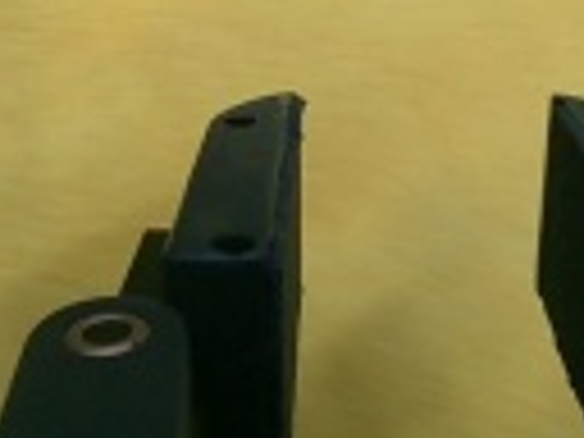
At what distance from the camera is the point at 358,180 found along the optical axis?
0.171 metres

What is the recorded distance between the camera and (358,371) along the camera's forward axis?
0.523 feet

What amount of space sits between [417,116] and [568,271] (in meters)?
0.084

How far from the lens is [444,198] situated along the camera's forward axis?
172 mm

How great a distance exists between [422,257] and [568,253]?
7.0 centimetres

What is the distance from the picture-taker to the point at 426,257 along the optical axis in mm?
168

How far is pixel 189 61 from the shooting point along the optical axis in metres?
0.175

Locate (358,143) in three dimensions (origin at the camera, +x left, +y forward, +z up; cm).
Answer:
(-1.2, 17.4, 1.4)

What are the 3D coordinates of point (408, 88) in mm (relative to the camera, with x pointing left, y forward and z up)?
(-21, 180, 24)

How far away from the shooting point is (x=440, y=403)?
0.159m

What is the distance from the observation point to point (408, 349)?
16.2 cm

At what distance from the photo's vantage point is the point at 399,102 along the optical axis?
178 millimetres

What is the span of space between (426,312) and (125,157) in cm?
5.6

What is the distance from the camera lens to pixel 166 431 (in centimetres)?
6.3

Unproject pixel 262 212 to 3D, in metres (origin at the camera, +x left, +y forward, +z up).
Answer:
(0.002, 0.083, 0.001)

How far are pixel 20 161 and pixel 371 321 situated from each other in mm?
63
